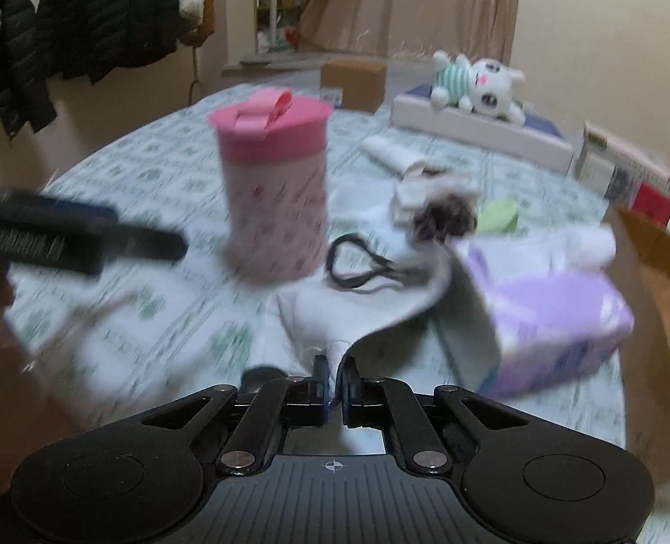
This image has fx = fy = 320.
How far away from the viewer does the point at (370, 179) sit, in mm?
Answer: 402 mm, roughly.
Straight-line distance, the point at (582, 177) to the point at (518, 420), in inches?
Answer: Just about 24.4 in.
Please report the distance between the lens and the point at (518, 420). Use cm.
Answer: It's about 6.4 cm away.
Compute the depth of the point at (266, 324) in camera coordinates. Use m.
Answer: 0.159 m from the camera.
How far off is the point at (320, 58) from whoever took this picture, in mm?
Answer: It's about 1647 mm away.
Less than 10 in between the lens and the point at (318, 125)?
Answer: yes
